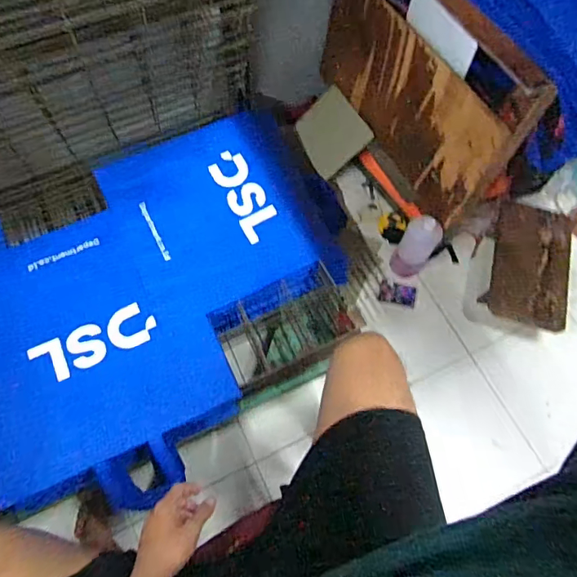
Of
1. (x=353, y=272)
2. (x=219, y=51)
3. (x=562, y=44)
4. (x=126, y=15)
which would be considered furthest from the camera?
(x=353, y=272)

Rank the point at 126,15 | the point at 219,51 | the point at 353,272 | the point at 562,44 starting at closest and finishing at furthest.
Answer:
1. the point at 562,44
2. the point at 126,15
3. the point at 219,51
4. the point at 353,272

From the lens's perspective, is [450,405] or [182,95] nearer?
[182,95]

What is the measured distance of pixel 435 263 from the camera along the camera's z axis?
4.500ft

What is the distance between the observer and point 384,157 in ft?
4.129

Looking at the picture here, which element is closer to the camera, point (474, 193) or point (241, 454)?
point (474, 193)

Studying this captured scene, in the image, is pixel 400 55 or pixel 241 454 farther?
pixel 241 454

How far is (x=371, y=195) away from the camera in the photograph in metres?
1.404

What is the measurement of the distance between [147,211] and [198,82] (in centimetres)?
31.5

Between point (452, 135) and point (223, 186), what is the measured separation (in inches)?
20.25

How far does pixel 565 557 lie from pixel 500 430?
980mm

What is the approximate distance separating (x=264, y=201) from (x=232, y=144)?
6.83 inches

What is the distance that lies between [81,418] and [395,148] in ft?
3.142

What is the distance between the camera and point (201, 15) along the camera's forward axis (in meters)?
0.930

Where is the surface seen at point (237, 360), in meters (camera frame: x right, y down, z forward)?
(-0.135, 0.186, 1.230)

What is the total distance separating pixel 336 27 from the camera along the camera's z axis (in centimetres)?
118.0

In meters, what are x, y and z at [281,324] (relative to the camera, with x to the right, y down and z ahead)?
(-0.016, 0.084, 1.119)

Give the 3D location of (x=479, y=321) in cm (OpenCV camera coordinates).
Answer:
(51.0, 8.6, 129.6)

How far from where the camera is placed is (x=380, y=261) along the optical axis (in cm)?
132.6

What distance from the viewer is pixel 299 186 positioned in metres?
1.266

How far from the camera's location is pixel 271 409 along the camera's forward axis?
3.914ft

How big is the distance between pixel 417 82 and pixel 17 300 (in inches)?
38.85

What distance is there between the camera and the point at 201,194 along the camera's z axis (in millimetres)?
1083
